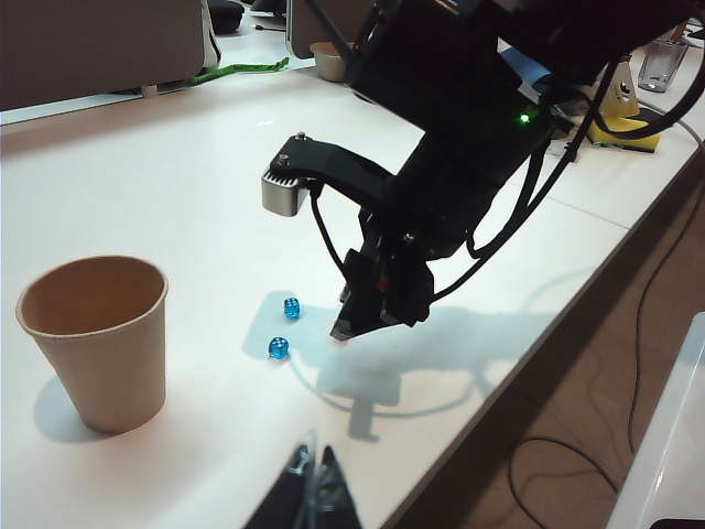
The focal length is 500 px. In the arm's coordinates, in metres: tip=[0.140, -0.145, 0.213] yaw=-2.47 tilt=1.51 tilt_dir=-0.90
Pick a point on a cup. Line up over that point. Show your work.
Cup: at (91, 313)
Where the gripper would land: below the image
Gap right in the image ≈ -0.160 m
Gap up in the image ≈ 0.187 m
Image right, in the arm's axes = (cos(yaw), sin(yaw)) = (cos(-2.47), sin(-2.47)) = (-0.783, -0.622)
Image up, in the arm's axes = (-sin(yaw), cos(yaw)) = (0.622, -0.783)
Move = gap right · image right + gap up · image up = -0.160 · (-0.783, -0.622) + 0.187 · (0.622, -0.783) = (0.242, -0.047) m
Goal = tip + move = (0.140, -0.145) + (0.242, -0.047) = (0.382, -0.192) m
Length of the move = √(0.242² + (-0.047)²) = 0.247 m
Lined up before moving (within 0.02 m)? 0.247 ≥ 0.02, so no
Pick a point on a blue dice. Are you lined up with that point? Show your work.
Blue dice: at (278, 346)
Where the gripper would land: below the image
Gap right in the image ≈ -0.053 m
Gap up in the image ≈ 0.225 m
Image right, in the arm's axes = (cos(yaw), sin(yaw)) = (cos(-2.47), sin(-2.47)) = (-0.783, -0.622)
Image up, in the arm's axes = (-sin(yaw), cos(yaw)) = (0.622, -0.783)
Move = gap right · image right + gap up · image up = -0.053 · (-0.783, -0.622) + 0.225 · (0.622, -0.783) = (0.181, -0.143) m
Goal = tip + move = (0.140, -0.145) + (0.181, -0.143) = (0.321, -0.288) m
Length of the move = √(0.181² + (-0.143)²) = 0.231 m
Lined up (within 0.02 m)? 0.231 ≥ 0.02, so no
